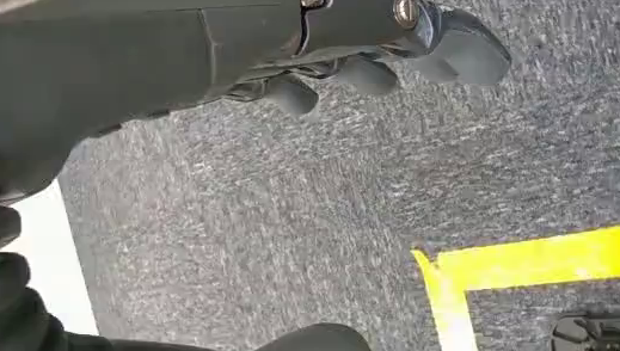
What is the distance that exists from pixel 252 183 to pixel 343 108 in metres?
0.275

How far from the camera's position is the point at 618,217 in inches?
22.50

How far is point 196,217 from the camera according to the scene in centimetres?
117.4

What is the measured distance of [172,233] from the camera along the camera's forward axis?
1250 millimetres

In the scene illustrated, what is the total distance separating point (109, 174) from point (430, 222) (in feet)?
3.107

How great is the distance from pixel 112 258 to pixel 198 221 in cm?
43.6

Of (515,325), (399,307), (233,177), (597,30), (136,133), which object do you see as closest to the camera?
(597,30)

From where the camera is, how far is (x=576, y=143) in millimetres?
595

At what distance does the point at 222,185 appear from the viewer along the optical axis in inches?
42.83

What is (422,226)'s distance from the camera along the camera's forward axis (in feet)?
2.517

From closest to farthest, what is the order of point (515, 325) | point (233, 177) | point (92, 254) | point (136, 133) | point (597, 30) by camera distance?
point (597, 30) < point (515, 325) < point (233, 177) < point (136, 133) < point (92, 254)

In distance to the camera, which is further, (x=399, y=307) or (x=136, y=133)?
(x=136, y=133)

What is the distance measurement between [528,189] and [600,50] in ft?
0.618

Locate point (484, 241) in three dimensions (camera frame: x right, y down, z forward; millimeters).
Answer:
(246, 94, 698)

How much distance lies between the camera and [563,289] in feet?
2.065

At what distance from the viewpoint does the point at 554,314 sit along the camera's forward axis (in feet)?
2.102

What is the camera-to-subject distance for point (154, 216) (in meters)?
1.287

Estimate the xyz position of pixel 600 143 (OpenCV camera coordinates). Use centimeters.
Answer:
(34.5, -3.9, 57.6)

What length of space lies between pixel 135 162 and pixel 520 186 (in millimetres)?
954

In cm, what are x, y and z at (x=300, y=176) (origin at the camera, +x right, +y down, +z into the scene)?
(-1.4, 0.2, 93.1)

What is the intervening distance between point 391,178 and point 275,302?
1.305 ft

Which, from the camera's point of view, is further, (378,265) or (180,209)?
(180,209)

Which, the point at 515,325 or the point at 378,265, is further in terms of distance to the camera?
the point at 378,265
